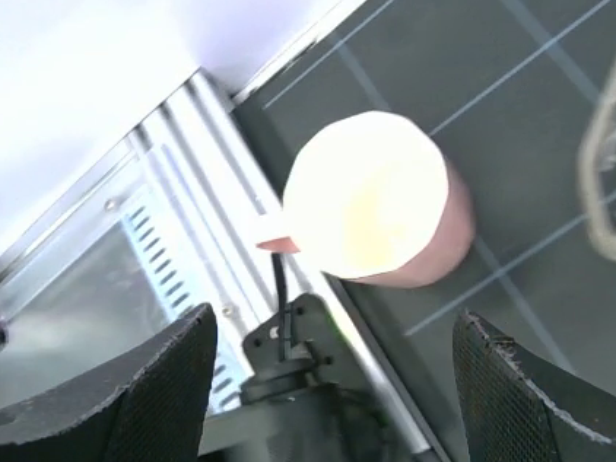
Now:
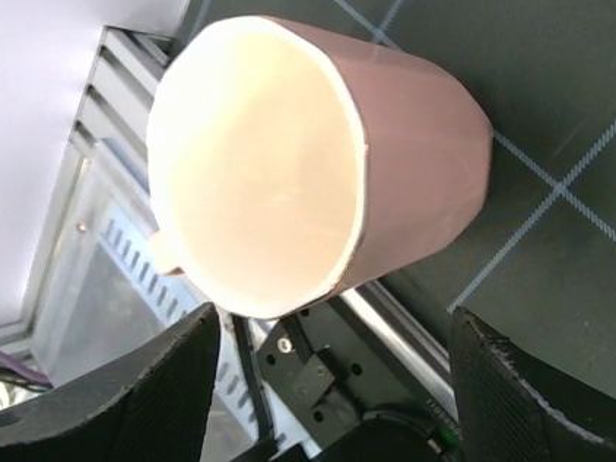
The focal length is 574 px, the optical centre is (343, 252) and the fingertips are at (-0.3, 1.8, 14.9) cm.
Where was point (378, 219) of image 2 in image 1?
[435, 242]
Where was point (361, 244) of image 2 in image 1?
[420, 253]
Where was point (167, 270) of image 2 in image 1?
[260, 242]
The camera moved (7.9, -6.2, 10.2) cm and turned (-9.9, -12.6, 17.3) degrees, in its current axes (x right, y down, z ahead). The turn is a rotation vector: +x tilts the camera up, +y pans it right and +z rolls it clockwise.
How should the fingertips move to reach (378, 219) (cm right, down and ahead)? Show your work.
Same point in image 1: (435, 242)
Lens distortion: small
Corrected for the turn = (435, 242) rotated by (9.9, 12.6, -17.3) degrees = (550, 89)
Disparity in x = 550 - 378 = 172 px
Pixels from centre = 550 - 343 = 207 px
Depth = (focal length × move right - pixels from centre × move ahead) / disparity = (574 × 7.9 - 207 × 10.2) / 172 = (4534.6 - 2111.4) / 172 = 2423.2 / 172 = 14.1 cm
Right of the camera = (x - centre x) × depth / focal length = (378 - 343) × 14.1 / 574 = 0.9 cm
Down from the camera = (y - centre y) × depth / focal length = (219 - 252) × 14.1 / 574 = -0.8 cm
From the fingertips = (right, down, depth) - fingertips = (0.9, -0.8, 14.1) - (-0.3, 1.8, 14.9) = (1.2, -2.6, -0.8) cm
Is that point where the fingertips would close? no
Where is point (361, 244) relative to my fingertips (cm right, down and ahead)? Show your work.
Same point in image 1: (420, 253)
Lens distortion: small
Corrected for the turn = (420, 253) rotated by (9.9, 12.6, -17.3) degrees = (537, 106)
Disparity in x = 537 - 361 = 176 px
Pixels from centre = 537 - 343 = 194 px
Depth = (focal length × move right - pixels from centre × move ahead) / disparity = (574 × 7.9 - 194 × 10.2) / 176 = (4534.6 - 1978.8) / 176 = 2555.8 / 176 = 14.5 cm
Right of the camera = (x - centre x) × depth / focal length = (361 - 343) × 14.5 / 574 = 0.5 cm
Down from the camera = (y - centre y) × depth / focal length = (244 - 252) × 14.5 / 574 = -0.2 cm
From the fingertips = (right, down, depth) - fingertips = (0.5, -0.2, 14.5) - (-0.3, 1.8, 14.9) = (0.8, -2.0, -0.4) cm
Is that point where the fingertips would close? maybe
